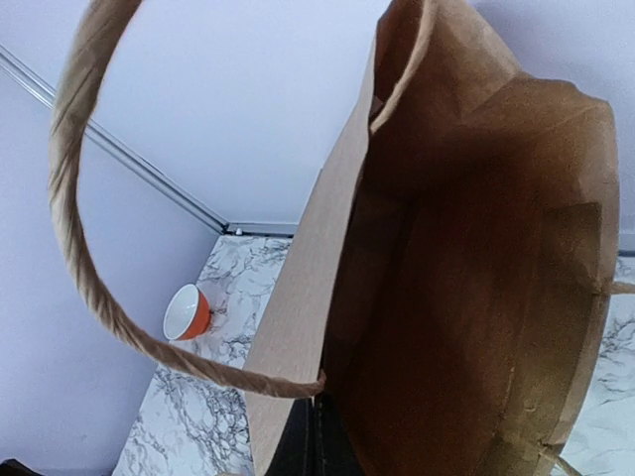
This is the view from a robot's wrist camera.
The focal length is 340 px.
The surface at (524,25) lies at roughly 16 cm from the camera.
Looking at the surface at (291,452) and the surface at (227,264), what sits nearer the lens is the surface at (291,452).
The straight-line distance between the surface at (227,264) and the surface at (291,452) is 66 cm.
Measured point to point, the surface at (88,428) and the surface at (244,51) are 82 cm apart.
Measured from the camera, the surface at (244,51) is 30 cm away.
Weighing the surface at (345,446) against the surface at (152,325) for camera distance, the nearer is the surface at (345,446).
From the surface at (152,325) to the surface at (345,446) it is 78 cm.
